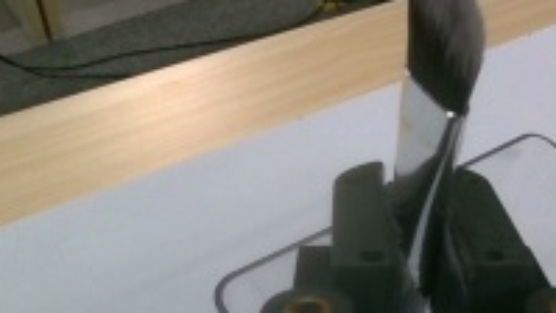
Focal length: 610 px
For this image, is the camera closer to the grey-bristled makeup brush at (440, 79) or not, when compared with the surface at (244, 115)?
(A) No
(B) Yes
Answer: B
